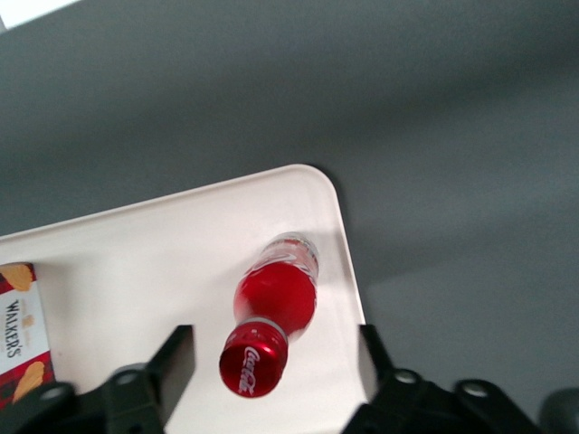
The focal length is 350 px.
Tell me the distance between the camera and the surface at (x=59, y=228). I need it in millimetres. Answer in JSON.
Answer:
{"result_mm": 331}
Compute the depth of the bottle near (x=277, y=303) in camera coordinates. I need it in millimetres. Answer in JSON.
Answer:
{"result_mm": 188}
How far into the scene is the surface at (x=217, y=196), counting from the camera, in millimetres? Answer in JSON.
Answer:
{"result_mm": 319}
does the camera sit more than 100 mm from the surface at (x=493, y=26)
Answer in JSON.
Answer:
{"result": true}
